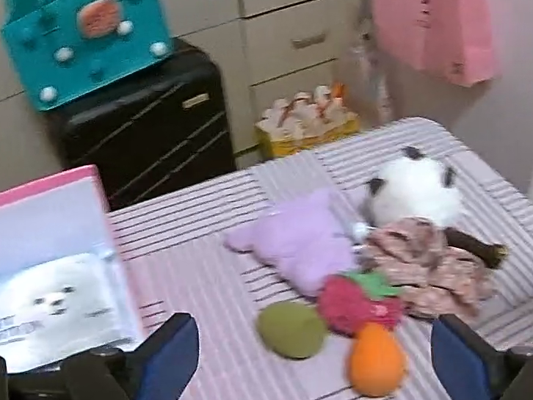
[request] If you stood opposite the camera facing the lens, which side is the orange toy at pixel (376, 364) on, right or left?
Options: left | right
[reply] left
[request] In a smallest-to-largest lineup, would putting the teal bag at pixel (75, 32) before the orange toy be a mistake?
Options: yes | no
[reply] yes
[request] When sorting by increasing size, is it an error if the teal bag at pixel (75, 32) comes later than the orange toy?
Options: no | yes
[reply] no
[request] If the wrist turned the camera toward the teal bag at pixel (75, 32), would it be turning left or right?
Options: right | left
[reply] left
